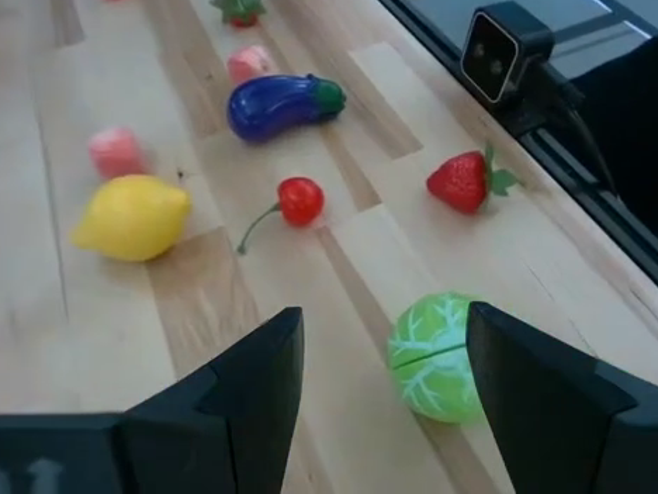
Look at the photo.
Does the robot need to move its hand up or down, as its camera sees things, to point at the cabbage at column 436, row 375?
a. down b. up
a. down

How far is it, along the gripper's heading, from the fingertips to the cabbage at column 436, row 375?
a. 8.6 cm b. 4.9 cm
b. 4.9 cm

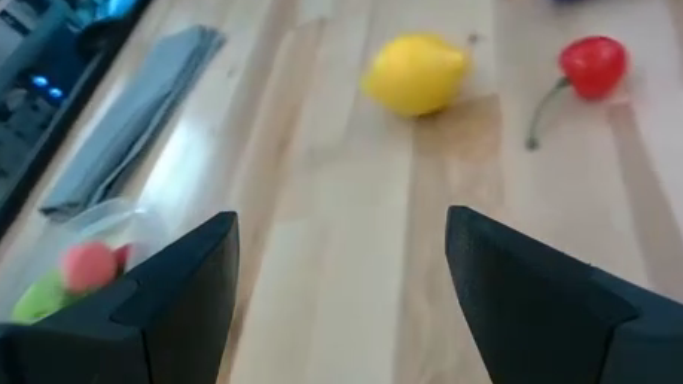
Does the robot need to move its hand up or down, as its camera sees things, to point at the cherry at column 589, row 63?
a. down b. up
b. up

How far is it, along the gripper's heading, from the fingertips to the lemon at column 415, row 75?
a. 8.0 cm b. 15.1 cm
b. 15.1 cm

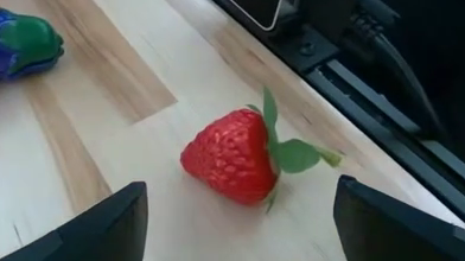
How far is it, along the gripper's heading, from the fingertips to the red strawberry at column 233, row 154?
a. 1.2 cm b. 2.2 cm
b. 2.2 cm

